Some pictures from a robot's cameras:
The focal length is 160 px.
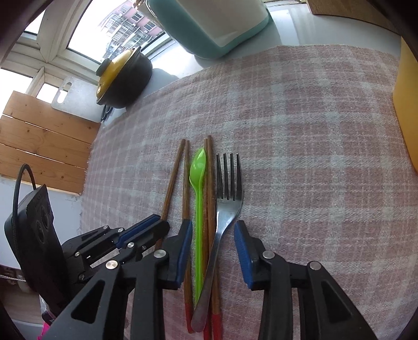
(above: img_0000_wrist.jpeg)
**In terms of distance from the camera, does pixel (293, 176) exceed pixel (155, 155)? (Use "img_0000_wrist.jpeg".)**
No.

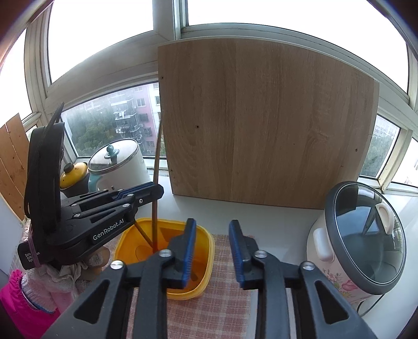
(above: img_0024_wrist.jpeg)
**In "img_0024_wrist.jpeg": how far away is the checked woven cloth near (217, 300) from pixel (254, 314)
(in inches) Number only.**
3.2

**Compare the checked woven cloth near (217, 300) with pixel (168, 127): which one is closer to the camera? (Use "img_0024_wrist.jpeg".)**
checked woven cloth near (217, 300)

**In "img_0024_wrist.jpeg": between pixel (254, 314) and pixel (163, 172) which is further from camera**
pixel (163, 172)

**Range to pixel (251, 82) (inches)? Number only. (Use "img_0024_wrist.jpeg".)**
10.7

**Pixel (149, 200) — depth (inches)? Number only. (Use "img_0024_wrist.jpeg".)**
6.8

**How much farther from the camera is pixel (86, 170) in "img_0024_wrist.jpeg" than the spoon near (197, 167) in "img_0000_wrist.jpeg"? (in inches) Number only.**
13.0

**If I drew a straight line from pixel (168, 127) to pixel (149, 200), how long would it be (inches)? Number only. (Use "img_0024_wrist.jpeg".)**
9.7

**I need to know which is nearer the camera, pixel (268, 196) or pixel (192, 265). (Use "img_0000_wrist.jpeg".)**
pixel (268, 196)

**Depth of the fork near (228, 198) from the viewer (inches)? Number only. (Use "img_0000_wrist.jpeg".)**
5.3

